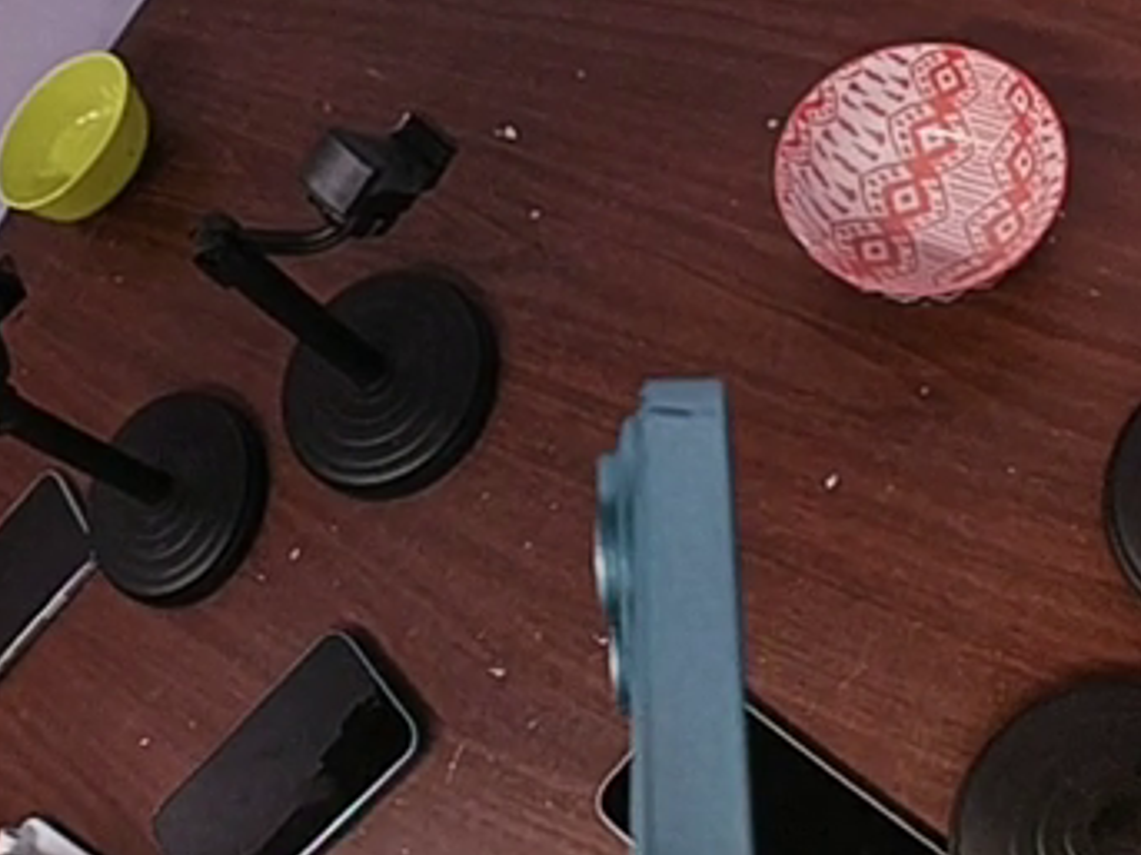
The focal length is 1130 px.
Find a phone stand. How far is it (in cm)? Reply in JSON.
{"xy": [1116, 816], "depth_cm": 33.7}
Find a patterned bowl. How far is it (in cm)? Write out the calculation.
Position in the image: (923, 158)
Edge pixels: (776, 171), (1066, 171)
Size in pixels = 1066 − 776 = 290 px
Real size ≈ 11.8 cm
Depth = focal length × real size / size in pixels = 1130 × 11.8 / 290 = 46.0 cm
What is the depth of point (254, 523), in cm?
51.0
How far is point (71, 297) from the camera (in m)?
0.621
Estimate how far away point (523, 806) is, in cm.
42.4
